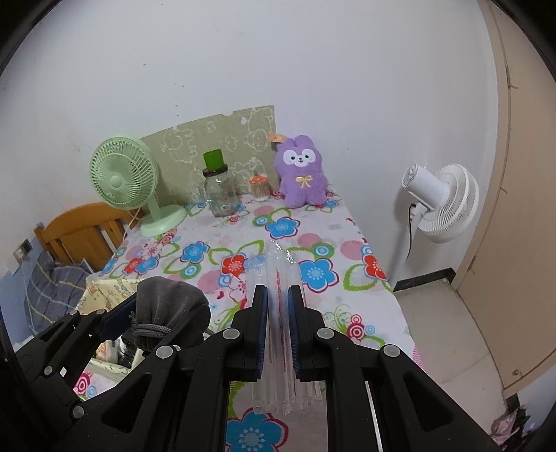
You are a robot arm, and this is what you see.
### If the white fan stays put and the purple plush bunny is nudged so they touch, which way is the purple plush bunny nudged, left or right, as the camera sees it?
Right

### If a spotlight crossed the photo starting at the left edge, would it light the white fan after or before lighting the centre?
After

